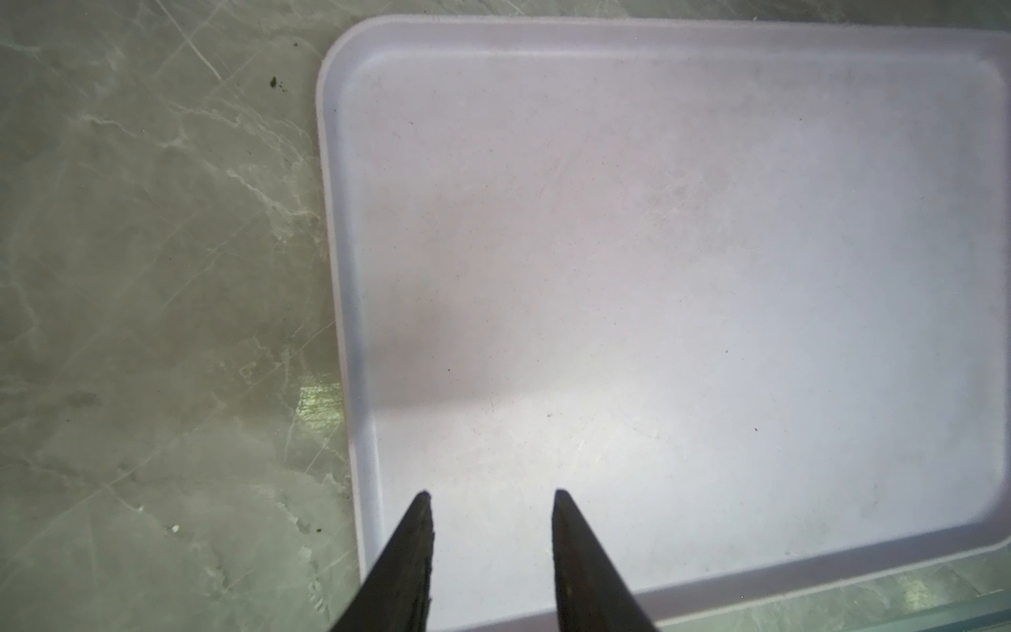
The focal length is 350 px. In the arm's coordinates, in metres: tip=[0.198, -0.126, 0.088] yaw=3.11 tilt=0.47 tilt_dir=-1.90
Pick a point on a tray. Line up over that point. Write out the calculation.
Tray: at (338, 220)
Spot straight below the gripper: (466, 421)
Gap right in the image ≈ -0.055 m
Gap up in the image ≈ 0.086 m
Image right, in the arm's axes = (cos(yaw), sin(yaw)) = (cos(3.11), sin(3.11)) = (-1.000, 0.032)
Image up, in the arm's axes = (-sin(yaw), cos(yaw)) = (-0.032, -1.000)
Move = gap right × image right + gap up × image up = -0.055 × (-1.000, 0.032) + 0.086 × (-0.032, -1.000) = (0.052, -0.088) m
Target = tip + move = (0.198, -0.126) + (0.052, -0.088) = (0.250, -0.214) m
Distance to move = √(0.052² + (-0.088)²) = 0.102 m
Lined up to begin with (within 0.02 m)? 0.102 ≥ 0.02, so no
